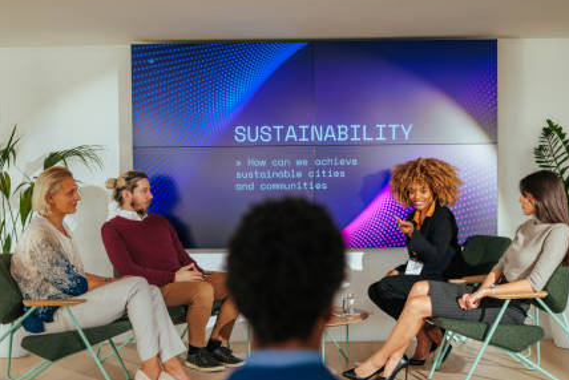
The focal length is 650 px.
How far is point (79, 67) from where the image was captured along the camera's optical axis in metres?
5.80

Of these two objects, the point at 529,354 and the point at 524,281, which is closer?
the point at 524,281

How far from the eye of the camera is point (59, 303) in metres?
3.58

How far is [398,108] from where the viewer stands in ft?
18.0

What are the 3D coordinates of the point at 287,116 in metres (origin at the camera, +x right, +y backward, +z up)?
(0.03, -5.53, 0.63)

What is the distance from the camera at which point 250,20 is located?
16.7ft

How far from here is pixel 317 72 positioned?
551 cm

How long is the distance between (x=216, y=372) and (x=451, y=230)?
1839mm

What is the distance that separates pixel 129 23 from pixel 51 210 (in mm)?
1876

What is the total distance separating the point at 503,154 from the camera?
18.2ft

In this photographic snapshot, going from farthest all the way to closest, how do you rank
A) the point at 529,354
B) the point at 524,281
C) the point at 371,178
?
the point at 371,178, the point at 529,354, the point at 524,281

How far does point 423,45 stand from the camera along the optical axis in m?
5.49

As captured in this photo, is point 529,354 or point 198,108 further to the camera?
point 198,108

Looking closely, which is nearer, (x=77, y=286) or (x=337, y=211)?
(x=77, y=286)

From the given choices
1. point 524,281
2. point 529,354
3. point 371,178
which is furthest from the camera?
point 371,178

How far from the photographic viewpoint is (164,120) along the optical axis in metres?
5.54

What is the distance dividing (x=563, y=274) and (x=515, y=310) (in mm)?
354

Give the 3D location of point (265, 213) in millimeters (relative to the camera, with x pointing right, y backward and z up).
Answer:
(-31, -1057, -38)

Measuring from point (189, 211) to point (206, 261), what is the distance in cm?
46

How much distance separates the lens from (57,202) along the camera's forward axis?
395cm

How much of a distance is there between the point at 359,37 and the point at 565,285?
281cm

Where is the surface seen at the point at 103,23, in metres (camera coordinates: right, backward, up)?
(-1.41, -5.16, 1.30)

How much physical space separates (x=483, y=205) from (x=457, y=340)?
116 cm
